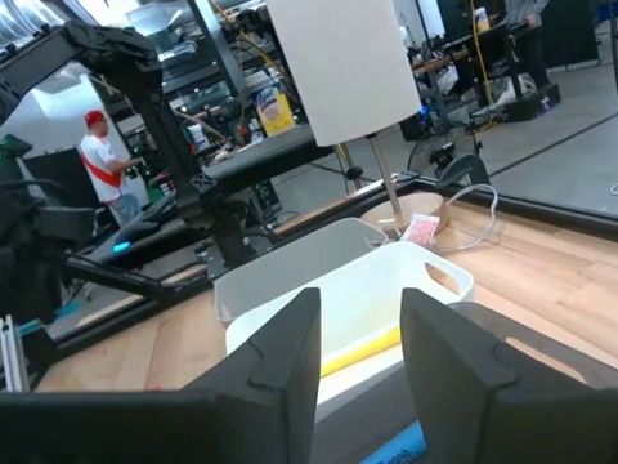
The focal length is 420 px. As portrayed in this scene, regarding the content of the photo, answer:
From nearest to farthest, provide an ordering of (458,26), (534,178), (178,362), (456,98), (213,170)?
1. (178,362)
2. (213,170)
3. (534,178)
4. (458,26)
5. (456,98)

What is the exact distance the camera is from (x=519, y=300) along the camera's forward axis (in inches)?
15.29

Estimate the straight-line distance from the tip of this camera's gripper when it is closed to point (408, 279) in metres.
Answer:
0.283

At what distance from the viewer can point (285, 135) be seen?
1.312m

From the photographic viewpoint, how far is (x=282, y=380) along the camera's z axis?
6.1 centimetres

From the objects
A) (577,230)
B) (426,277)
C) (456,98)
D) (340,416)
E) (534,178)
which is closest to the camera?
(340,416)

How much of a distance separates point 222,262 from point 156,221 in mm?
474

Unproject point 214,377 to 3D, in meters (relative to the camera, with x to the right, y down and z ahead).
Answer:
(-0.014, 0.021, 0.062)

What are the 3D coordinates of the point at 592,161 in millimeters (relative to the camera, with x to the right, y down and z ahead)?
(1826, -451, 2599)

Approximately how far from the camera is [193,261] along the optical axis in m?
0.979

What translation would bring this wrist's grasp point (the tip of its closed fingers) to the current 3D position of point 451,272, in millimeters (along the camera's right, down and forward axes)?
(100, 13, 223)

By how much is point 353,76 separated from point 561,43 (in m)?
5.366

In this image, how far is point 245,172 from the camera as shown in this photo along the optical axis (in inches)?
40.94

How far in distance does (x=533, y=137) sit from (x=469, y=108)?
121.5cm

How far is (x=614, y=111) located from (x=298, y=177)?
3.049 m

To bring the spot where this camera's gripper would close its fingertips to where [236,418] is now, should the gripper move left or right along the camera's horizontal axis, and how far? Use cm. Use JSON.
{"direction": "left", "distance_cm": 2.1}

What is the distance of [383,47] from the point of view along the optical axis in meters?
0.528

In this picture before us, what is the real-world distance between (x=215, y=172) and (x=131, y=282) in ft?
1.479

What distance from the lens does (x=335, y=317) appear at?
380mm

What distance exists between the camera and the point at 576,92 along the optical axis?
166.33 inches

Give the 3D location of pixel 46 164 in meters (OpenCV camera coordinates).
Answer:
(-3.094, -0.799, 5.022)

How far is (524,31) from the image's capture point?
3604 mm

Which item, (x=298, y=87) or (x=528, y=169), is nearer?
(x=298, y=87)

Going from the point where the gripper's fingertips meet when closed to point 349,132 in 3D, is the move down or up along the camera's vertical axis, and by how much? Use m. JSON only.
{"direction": "up", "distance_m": 0.153}

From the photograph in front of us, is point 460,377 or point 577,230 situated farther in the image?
point 577,230

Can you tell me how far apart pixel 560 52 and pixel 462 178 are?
5172mm

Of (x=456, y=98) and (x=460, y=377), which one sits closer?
(x=460, y=377)
